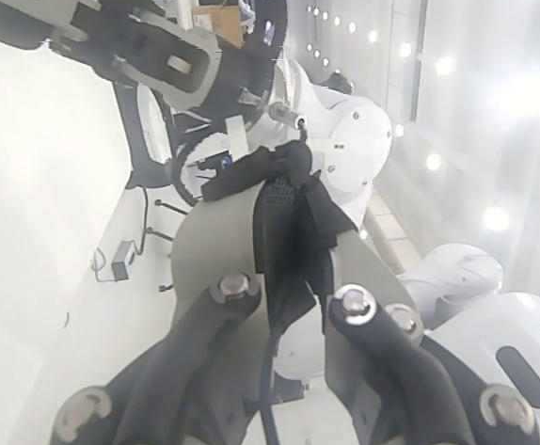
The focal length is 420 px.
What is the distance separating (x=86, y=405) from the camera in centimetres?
7.9

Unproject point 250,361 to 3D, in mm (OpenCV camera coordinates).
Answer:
(-3, 30, 95)

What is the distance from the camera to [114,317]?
2.567m

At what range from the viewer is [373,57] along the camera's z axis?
21.718 ft

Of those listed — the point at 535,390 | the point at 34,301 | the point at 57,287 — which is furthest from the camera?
the point at 57,287

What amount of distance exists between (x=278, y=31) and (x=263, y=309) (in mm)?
221

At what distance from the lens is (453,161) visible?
557.8 cm

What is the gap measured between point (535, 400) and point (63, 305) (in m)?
0.502

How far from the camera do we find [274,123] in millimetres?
285

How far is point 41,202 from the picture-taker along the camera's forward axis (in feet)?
1.593

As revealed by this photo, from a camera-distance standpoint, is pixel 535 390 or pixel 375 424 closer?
pixel 375 424

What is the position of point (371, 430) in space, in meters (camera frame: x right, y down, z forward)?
(0.021, 0.041, 0.085)

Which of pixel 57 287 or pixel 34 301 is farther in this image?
pixel 57 287

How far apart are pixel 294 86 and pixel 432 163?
6.240 meters

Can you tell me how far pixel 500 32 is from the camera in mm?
4501

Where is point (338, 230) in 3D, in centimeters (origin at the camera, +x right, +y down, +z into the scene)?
(2.0, 0.2, 11.5)

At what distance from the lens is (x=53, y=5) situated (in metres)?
0.205

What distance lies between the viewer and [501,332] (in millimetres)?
451

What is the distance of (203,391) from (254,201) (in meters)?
0.053

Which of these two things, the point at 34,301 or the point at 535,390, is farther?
the point at 34,301

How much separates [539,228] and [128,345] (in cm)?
426.5

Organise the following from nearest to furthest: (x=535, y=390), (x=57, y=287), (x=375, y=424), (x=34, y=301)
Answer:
1. (x=375, y=424)
2. (x=535, y=390)
3. (x=34, y=301)
4. (x=57, y=287)
